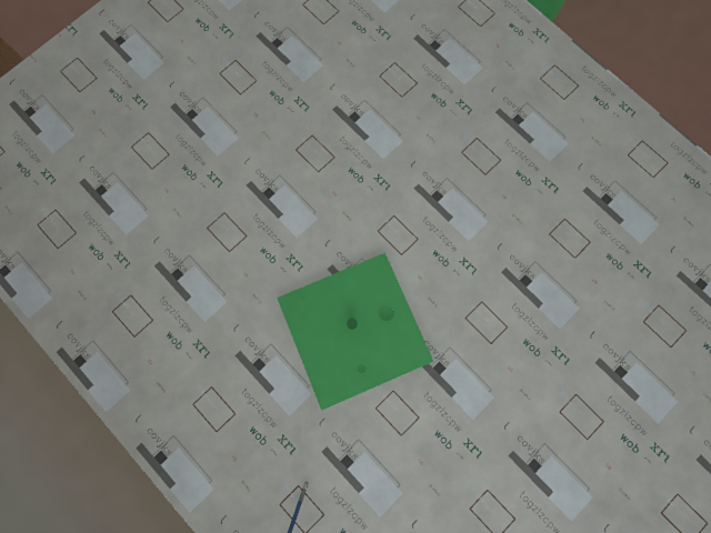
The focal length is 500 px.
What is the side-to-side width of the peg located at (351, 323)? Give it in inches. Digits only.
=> 0.7
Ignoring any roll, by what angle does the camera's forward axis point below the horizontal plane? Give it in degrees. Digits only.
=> 79
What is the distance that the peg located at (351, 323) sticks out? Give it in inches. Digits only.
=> 0.9
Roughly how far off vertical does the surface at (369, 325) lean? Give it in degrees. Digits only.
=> 90
